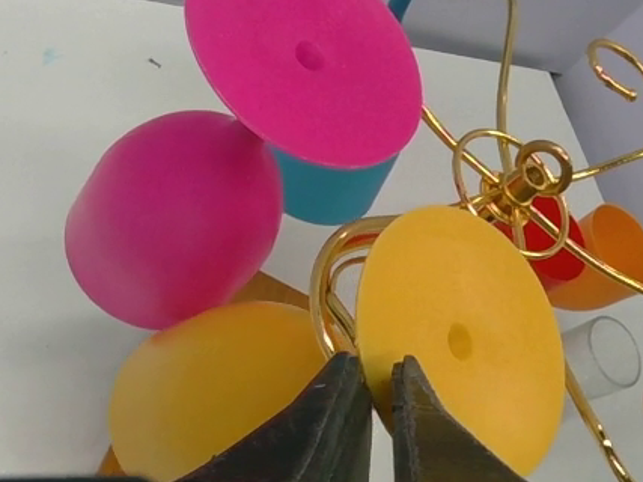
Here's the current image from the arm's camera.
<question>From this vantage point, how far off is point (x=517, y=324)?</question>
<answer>17.7cm.</answer>
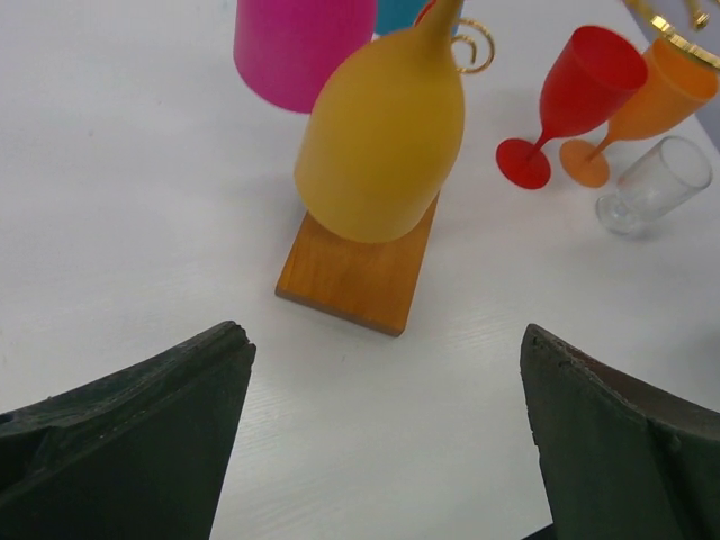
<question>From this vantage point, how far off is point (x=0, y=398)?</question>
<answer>37.0cm.</answer>
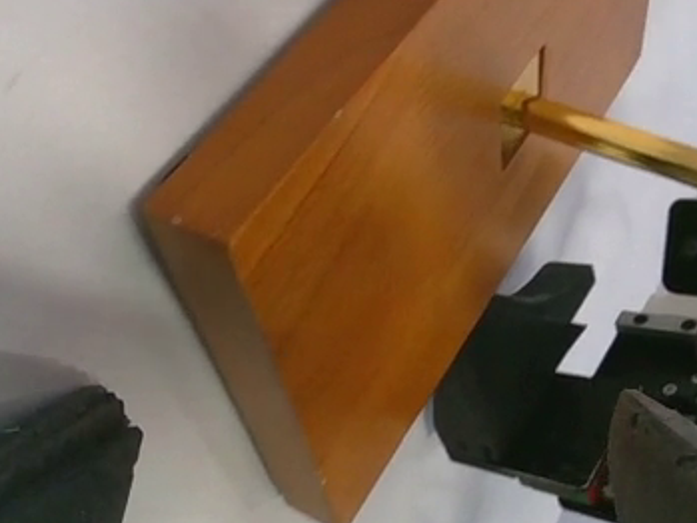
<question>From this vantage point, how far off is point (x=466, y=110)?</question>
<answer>19.1cm.</answer>
